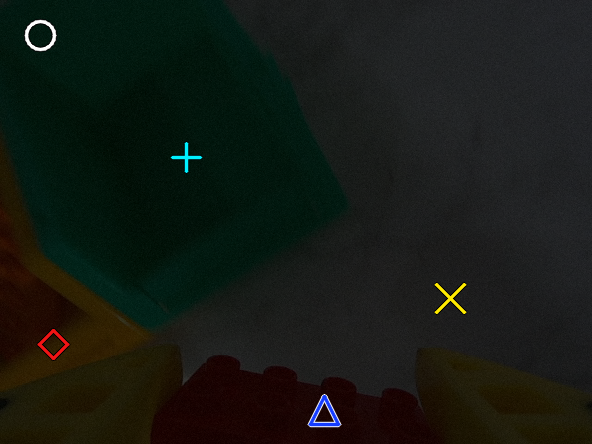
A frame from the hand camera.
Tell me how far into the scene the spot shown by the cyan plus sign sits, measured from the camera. 23.3cm.
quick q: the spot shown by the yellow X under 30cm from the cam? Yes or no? Yes.
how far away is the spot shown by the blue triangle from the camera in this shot 8.2cm.
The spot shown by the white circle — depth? 19.9cm.
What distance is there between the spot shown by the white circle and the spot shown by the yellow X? 26.2cm.
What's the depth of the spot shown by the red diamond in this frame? 17.8cm.
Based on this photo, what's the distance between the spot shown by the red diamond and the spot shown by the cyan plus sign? 12.6cm.
